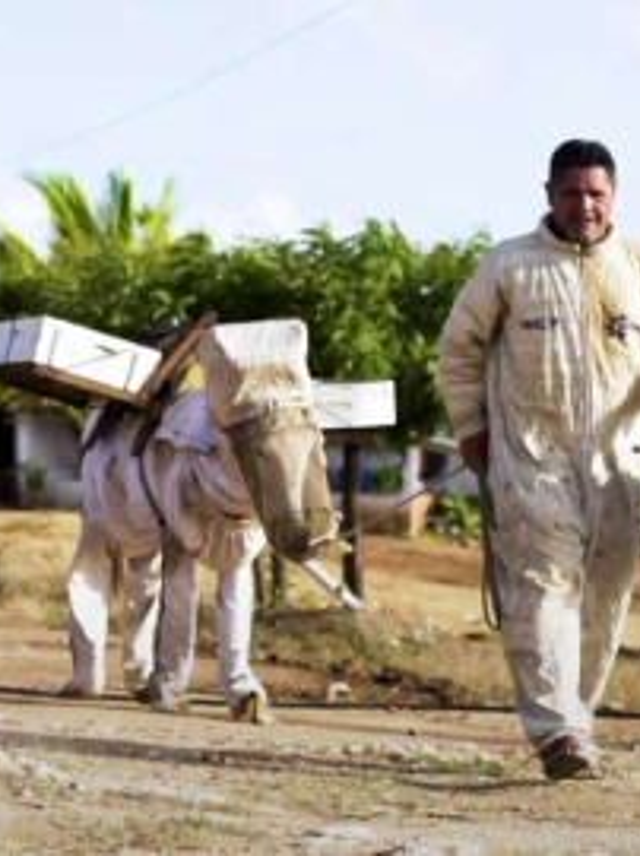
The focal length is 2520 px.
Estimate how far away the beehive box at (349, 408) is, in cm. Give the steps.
Edges: (314, 405), (396, 404)
Actual span ≈ 35.6 cm
Apparent span = √((396 − 314)² + (405 − 404)²) = 82 px
Distance from the camera = focal length × actual span ÷ apparent span = 2520 × 35.6 ÷ 82 = 1094.0 cm
